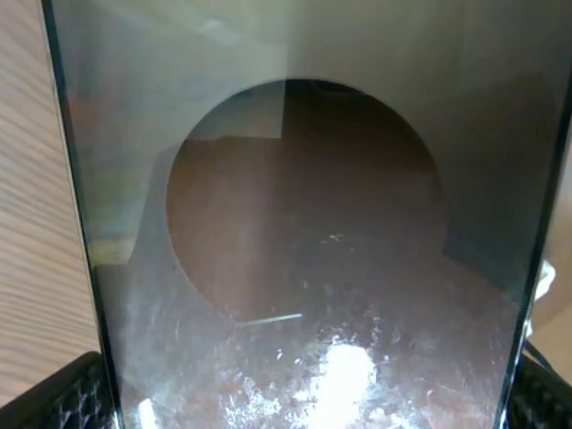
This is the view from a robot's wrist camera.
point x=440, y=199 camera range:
7.4cm
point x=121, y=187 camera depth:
7.8cm
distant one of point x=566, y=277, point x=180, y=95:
Point x=566, y=277
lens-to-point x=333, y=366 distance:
8.7cm
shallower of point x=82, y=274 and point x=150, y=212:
Point x=150, y=212
